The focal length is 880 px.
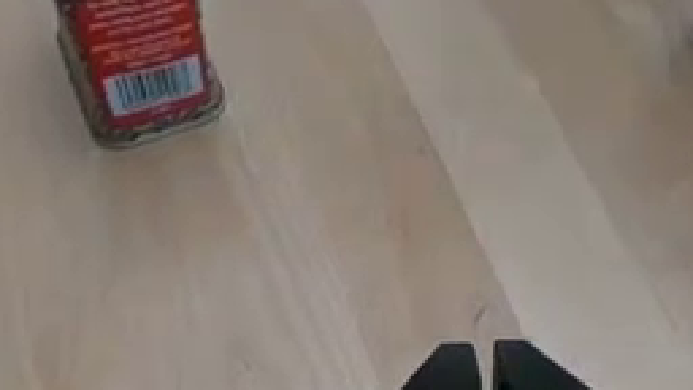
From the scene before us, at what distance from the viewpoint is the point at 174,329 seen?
266mm

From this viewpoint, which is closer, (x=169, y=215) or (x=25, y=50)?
(x=169, y=215)

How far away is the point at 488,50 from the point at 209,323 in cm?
15.0

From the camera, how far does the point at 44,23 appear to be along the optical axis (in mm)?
335

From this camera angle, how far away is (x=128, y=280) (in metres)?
0.275

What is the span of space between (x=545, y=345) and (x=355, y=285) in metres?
0.061

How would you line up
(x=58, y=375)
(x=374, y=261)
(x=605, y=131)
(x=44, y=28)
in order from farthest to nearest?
1. (x=44, y=28)
2. (x=605, y=131)
3. (x=374, y=261)
4. (x=58, y=375)

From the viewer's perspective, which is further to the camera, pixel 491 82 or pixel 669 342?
pixel 491 82

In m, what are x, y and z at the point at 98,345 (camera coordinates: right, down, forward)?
(-0.073, 0.045, 0.262)

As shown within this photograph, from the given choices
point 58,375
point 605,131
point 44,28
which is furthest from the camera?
point 44,28

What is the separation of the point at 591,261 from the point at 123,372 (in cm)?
15.0

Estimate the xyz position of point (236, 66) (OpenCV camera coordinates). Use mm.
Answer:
(-40, -47, 326)

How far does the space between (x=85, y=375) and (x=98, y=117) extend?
8.4cm

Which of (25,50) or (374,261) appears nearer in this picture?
(374,261)

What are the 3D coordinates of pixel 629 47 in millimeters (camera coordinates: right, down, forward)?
(111, -57, 338)

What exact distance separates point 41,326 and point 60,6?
94mm

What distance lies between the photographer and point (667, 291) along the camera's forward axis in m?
0.277

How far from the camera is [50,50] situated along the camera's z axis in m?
0.328

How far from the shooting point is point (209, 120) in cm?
30.9

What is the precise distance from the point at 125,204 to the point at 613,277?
0.160 meters

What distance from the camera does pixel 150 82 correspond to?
28.1cm

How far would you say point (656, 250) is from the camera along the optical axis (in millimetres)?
286

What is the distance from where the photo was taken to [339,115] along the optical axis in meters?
0.314
